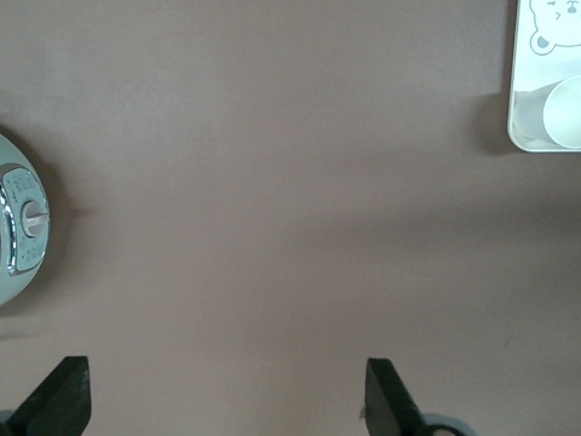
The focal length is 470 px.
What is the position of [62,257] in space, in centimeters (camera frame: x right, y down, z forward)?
(-29.7, 5.1, 59.1)

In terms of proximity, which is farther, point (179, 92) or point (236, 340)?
point (236, 340)

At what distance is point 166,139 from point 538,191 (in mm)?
478

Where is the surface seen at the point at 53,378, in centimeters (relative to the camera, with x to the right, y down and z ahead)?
(-6.8, 4.6, 13.1)

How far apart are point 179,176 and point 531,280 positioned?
1.583 ft

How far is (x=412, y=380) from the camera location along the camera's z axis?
0.66 metres

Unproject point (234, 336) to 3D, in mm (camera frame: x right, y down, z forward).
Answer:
(-76, 158, 629)

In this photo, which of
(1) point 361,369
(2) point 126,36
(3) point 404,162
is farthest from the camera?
(1) point 361,369

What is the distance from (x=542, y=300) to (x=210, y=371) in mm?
457

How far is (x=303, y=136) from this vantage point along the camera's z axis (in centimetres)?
58.5

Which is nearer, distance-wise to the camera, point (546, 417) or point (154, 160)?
point (154, 160)

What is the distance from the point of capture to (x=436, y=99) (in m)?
0.59

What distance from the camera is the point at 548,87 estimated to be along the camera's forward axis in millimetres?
530

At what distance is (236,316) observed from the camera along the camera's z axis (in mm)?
624

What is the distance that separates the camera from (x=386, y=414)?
0.13 metres

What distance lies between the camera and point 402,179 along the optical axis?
1.985 ft

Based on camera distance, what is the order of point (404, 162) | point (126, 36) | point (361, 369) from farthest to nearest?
point (361, 369) > point (404, 162) > point (126, 36)

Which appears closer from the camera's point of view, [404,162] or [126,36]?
[126,36]

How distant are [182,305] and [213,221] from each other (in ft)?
0.40

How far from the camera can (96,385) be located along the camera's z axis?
0.63 meters

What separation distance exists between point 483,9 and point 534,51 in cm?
8.1

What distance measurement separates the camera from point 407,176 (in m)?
0.60

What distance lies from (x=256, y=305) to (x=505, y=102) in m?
0.41
